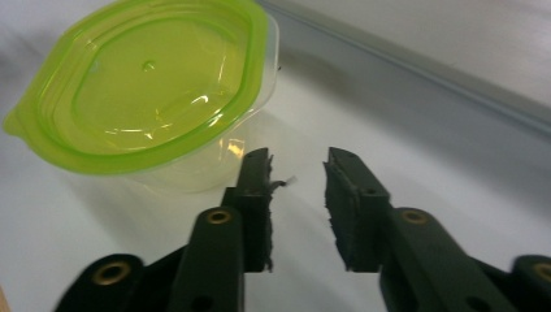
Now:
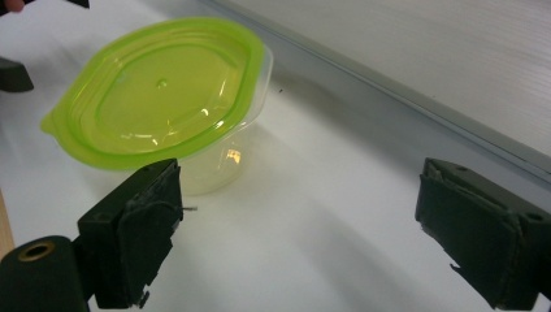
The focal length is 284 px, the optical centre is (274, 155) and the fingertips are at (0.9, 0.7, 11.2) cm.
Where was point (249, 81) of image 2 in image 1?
[255, 59]
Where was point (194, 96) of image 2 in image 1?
[189, 80]
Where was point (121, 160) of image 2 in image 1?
[109, 162]
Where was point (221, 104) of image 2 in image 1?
[223, 88]
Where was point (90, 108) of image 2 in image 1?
[63, 101]
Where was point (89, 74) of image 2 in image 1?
[56, 61]
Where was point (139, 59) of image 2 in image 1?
[117, 39]
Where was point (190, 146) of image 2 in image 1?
[193, 139]
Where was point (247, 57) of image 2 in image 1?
[249, 31]
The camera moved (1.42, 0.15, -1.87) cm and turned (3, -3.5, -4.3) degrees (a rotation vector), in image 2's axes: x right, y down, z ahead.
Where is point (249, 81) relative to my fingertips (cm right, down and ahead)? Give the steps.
Match in image 1: (255, 59)
Lens distortion: small
Corrected for the turn = (255, 59) rotated by (-3, 3.5, 4.3) degrees = (279, 75)
Disparity in x = 279 - 249 = 30 px
Pixels from centre = 279 - 274 = 5 px
Depth = (focal length * move right - pixels from centre * move ahead) / disparity = (284 * 1.42 - 5 * (-1.87)) / 30 = (403.28 - (-9.35)) / 30 = 412.63 / 30 = 13.8 cm
Right of the camera = (x - centre x) * depth / focal length = (249 - 274) * 13.8 / 284 = -1.2 cm
Down from the camera = (y - centre y) * depth / focal length = (81 - 155) * 13.8 / 284 = -3.6 cm
From the fingertips = (right, down, depth) - fingertips = (-1.2, -3.6, 13.8) - (0.9, 0.7, 11.2) = (-2.1, -4.3, 2.6) cm
Between the fingers? no
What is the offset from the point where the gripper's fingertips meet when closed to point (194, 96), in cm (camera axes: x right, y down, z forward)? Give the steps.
Match in image 1: (189, 80)
Lens distortion: small
Corrected for the turn = (189, 80) rotated by (-3, 3.5, 4.3) degrees = (214, 91)
Disparity in x = 214 - 194 = 20 px
Pixels from centre = 214 - 274 = -60 px
Depth = (focal length * move right - pixels from centre * move ahead) / disparity = (284 * 1.42 - (-60) * (-1.87)) / 20 = (403.28 - 112.2) / 20 = 291.08 / 20 = 14.6 cm
Right of the camera = (x - centre x) * depth / focal length = (194 - 274) * 14.6 / 284 = -4.1 cm
Down from the camera = (y - centre y) * depth / focal length = (96 - 155) * 14.6 / 284 = -3.0 cm
From the fingertips = (right, down, depth) - fingertips = (-4.1, -3.0, 14.6) - (0.9, 0.7, 11.2) = (-5.0, -3.7, 3.4) cm
Between the fingers? no
